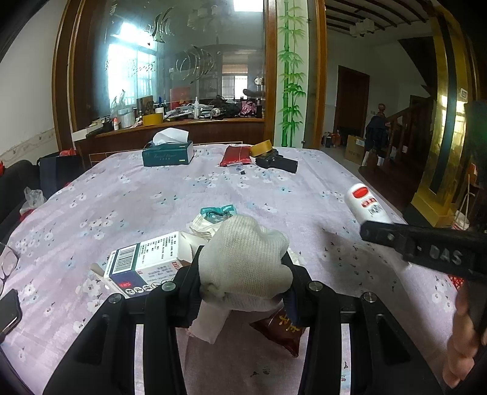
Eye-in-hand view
Would `dist(the white knit glove) > dist(the barcode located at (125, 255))` evaluate to true, with dist measured from the camera?
A) yes
B) no
-> B
Is the barcode neither left of the centre nor in the exact middle of the photo?
A) no
B) yes
-> A
Moving sideways, through which edge could the barcode leave the frame after the shorter trip: right or left?
A) left
B) right
-> A
